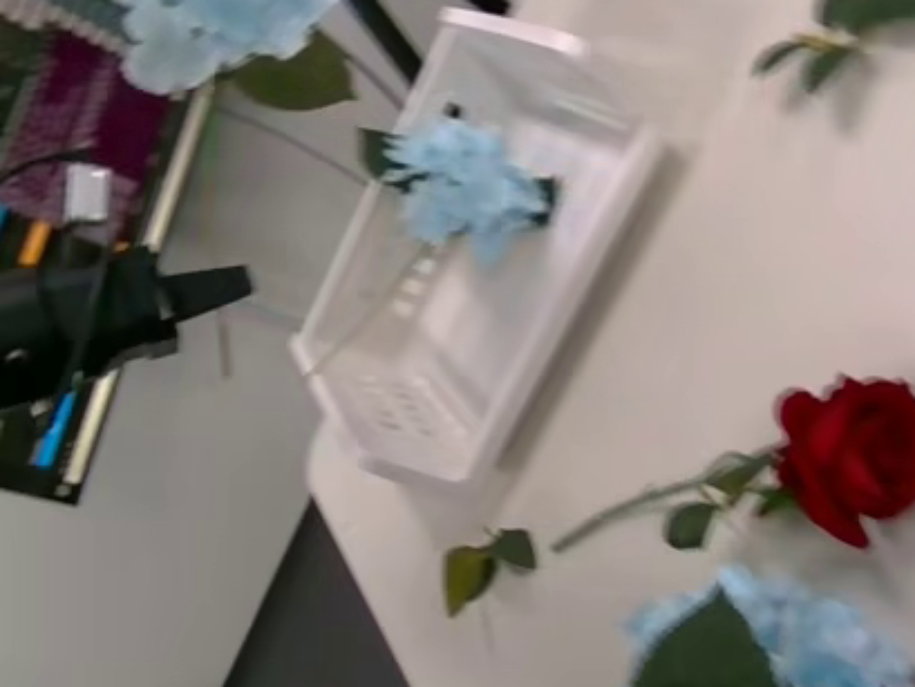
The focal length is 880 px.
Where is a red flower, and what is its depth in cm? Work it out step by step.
Pixel: (849, 453)
Opposite edges: (794, 498), (914, 394)
Apparent span = √((914 − 794)² + (498 − 394)²) = 159 px
Actual span ≈ 7.8 cm
Distance from the camera = focal length × actual span / apparent span = 880 × 7.8 / 159 = 43.2 cm
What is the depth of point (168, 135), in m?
2.054
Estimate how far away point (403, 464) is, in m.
0.709
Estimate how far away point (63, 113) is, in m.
1.954
